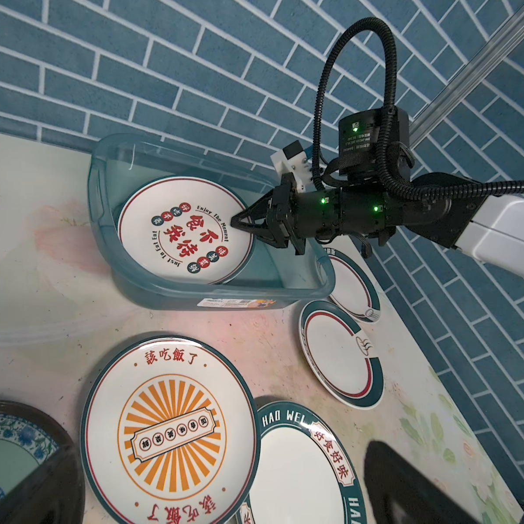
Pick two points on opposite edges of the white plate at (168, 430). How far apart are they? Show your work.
True size ≈ 18.3 cm
Edges: (81, 430), (257, 430)
Apparent size = 257 - 81 = 176 px
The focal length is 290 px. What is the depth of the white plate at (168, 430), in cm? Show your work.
Depth = focal length · true size / apparent size = 290 · 18.3 / 176 = 30.2 cm
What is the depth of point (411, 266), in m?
0.745
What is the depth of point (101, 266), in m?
0.374
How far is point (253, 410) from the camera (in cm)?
34.1
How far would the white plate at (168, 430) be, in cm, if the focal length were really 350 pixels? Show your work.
Depth = focal length · true size / apparent size = 350 · 18.3 / 176 = 36.4 cm
